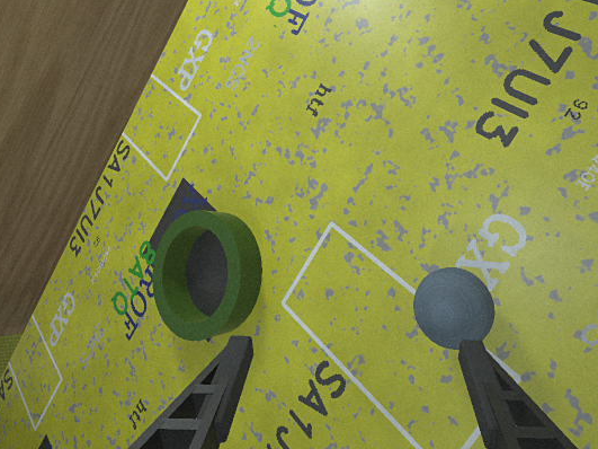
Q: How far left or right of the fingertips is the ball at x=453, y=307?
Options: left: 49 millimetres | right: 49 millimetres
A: right: 49 millimetres
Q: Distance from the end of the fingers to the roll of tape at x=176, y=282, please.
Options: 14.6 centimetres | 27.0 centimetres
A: 27.0 centimetres
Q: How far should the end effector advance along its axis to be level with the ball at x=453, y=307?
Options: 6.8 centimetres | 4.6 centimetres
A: 6.8 centimetres
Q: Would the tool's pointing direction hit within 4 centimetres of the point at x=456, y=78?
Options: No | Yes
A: No
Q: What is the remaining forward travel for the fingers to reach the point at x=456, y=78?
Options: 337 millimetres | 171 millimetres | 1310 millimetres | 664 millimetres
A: 171 millimetres
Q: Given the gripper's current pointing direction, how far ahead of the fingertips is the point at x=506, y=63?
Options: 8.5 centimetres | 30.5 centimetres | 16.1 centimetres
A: 16.1 centimetres
